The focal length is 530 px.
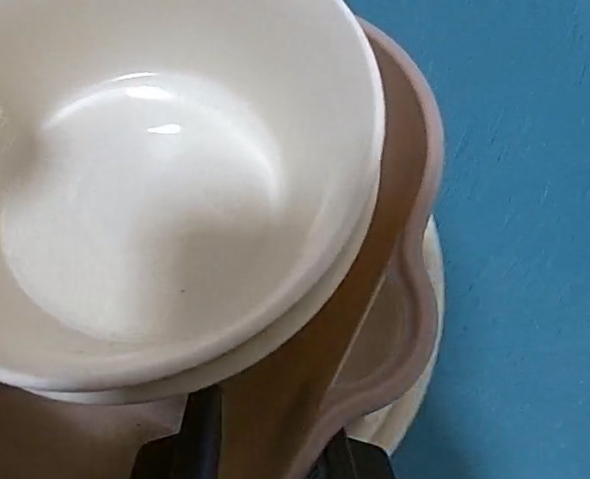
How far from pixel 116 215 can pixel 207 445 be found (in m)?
0.075

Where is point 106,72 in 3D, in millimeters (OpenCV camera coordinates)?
(-56, -51, 147)

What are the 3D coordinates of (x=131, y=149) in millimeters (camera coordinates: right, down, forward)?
(-47, -26, 146)

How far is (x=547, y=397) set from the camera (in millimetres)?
165

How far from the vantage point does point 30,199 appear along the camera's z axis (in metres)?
0.137

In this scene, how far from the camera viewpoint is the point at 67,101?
14.6 centimetres

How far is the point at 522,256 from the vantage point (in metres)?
0.183

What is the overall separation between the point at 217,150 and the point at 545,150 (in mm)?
133

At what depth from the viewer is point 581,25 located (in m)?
0.212

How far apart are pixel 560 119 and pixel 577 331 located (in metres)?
0.087

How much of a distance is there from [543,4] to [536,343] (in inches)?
6.29

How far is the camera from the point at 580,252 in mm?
181

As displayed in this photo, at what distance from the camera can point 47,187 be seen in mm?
139

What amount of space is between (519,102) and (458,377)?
0.115 metres

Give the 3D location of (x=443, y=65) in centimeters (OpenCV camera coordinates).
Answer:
(6.4, -7.4, 21.1)

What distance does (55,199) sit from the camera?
0.456 feet

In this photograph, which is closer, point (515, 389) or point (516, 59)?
point (515, 389)

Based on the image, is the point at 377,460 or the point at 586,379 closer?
the point at 377,460

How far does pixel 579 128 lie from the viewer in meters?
0.196

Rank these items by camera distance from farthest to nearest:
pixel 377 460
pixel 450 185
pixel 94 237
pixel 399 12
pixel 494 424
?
pixel 399 12
pixel 450 185
pixel 494 424
pixel 94 237
pixel 377 460

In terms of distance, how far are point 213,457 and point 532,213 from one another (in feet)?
0.502

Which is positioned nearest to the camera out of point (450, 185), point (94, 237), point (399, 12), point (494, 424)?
point (94, 237)
